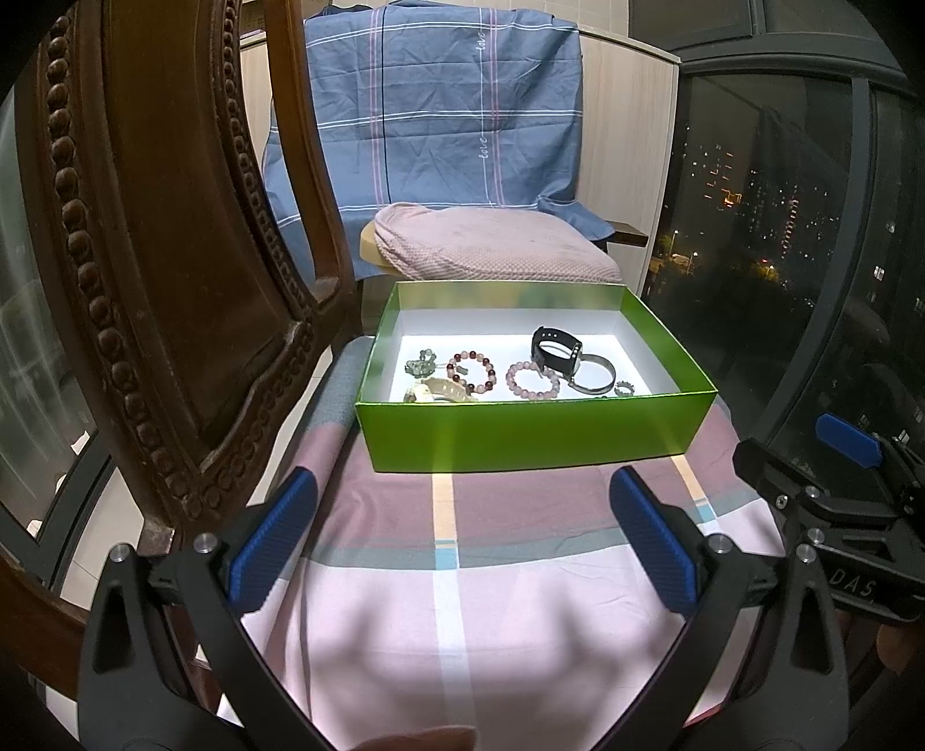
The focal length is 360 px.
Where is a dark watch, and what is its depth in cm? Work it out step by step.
Pixel: (544, 358)
Endpoints: (564, 377), (582, 345)
Size in the image = √((582 - 564)² + (377 - 345)²) = 37 px
Actual size ≈ 3.8 cm
Depth = focal length · actual size / size in the image = 360 · 3.8 / 37 = 37.0 cm
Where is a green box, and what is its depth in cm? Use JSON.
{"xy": [473, 437], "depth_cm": 24.0}
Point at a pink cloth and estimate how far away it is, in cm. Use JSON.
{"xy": [461, 241], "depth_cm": 48.2}
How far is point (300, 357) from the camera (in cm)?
24.6
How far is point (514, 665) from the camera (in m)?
0.145
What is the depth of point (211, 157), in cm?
14.3
